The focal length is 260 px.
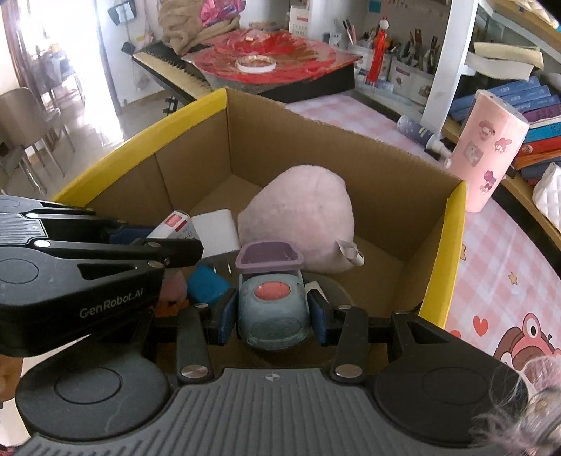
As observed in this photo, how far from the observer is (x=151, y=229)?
0.156m

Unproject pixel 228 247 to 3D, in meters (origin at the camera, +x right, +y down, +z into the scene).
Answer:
(-0.036, 0.013, 0.224)

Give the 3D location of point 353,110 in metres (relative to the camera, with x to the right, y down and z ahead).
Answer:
(0.162, -0.240, 0.456)

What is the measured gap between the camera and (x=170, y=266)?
0.471 feet

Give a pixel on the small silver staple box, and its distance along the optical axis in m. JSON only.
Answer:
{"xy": [174, 224], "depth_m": 0.158}

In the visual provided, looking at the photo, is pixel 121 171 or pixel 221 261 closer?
pixel 121 171

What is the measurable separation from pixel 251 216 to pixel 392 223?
0.417 feet

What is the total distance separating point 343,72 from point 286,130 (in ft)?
1.284

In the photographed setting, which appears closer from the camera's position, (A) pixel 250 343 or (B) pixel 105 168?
(A) pixel 250 343

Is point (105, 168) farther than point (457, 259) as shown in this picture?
Yes

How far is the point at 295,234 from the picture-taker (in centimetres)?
16.5

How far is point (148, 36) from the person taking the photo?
160.1cm

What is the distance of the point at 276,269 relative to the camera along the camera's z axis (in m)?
0.126

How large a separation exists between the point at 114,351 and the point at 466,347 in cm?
10.0

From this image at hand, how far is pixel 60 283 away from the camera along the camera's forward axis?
0.200 ft

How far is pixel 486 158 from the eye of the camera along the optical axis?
0.234 m

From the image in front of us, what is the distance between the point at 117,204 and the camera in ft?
0.625

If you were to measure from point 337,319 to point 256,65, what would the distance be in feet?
1.657
